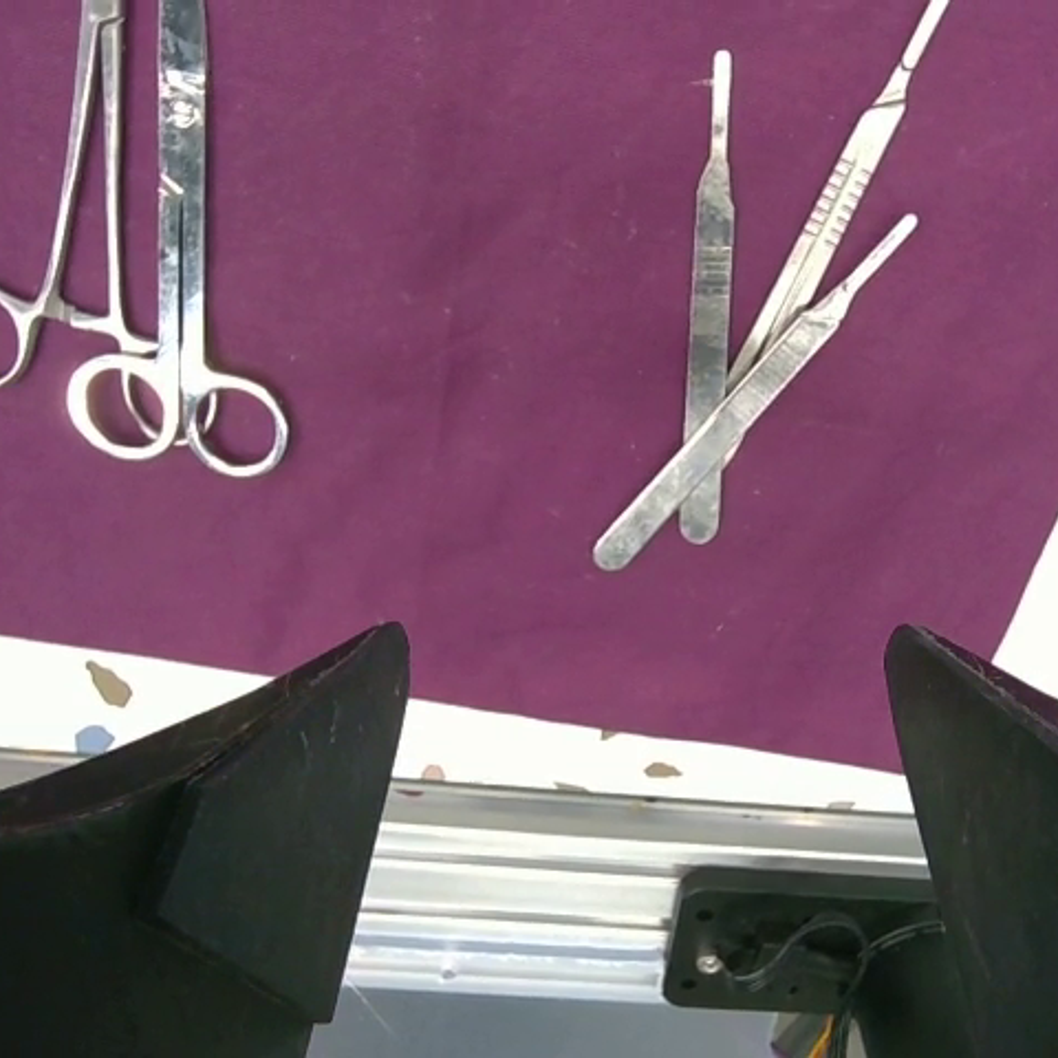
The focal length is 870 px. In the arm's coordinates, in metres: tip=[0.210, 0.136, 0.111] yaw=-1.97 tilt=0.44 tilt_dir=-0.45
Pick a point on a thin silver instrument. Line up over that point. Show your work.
Thin silver instrument: at (713, 441)
Where the gripper would land: (641, 456)
Offset right in the picture: about 0.020 m
Offset up in the picture: about 0.005 m
Picture right, in the arm's axes = (cos(yaw), sin(yaw)) = (cos(-1.97), sin(-1.97)) = (-0.389, -0.921)
Picture up, in the arm's axes = (-sin(yaw), cos(yaw)) = (0.921, -0.389)
Move = offset right * picture right + offset up * picture up = 0.020 * (-0.389, -0.921) + 0.005 * (0.921, -0.389) = (-0.003, -0.020) m
Target = tip + move = (0.210, 0.136) + (-0.003, -0.020) = (0.207, 0.116) m
Distance to move = sqrt((-0.003)^2 + (-0.020)^2) = 0.02022 m
Lined up to begin with (within 0.02 m)? 0.02022 >= 0.02, so no
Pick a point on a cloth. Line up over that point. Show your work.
Cloth: at (452, 181)
Where the gripper would land: (641, 456)
Offset right in the picture: about -0.044 m
Offset up in the picture: about 0.070 m
Picture right, in the arm's axes = (cos(yaw), sin(yaw)) = (cos(-1.97), sin(-1.97)) = (-0.389, -0.921)
Picture up, in the arm's axes = (-sin(yaw), cos(yaw)) = (0.921, -0.389)
Move = offset right * picture right + offset up * picture up = -0.044 * (-0.389, -0.921) + 0.070 * (0.921, -0.389) = (0.082, 0.013) m
Target = tip + move = (0.210, 0.136) + (0.082, 0.013) = (0.292, 0.149) m
Distance to move = sqrt(0.082^2 + 0.013^2) = 0.083 m
Lined up to begin with (within 0.02 m)? 0.083 >= 0.02, so no
